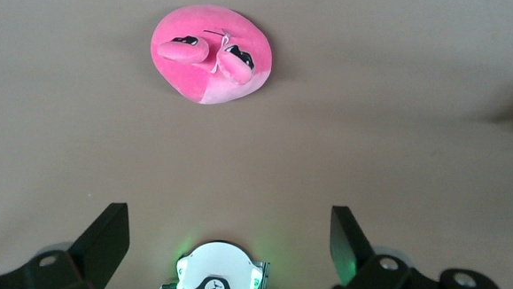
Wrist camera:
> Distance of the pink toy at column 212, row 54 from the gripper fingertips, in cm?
31.4 cm.
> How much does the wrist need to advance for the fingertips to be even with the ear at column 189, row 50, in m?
Looks like 0.260 m.
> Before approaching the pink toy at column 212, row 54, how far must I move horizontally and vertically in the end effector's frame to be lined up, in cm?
The gripper should go 4.2 cm left and 9.3 cm up.
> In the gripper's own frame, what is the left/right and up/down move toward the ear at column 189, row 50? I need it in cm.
The alignment correction needed for the ear at column 189, row 50 in the gripper's own frame is 6.6 cm left and 9.7 cm up.
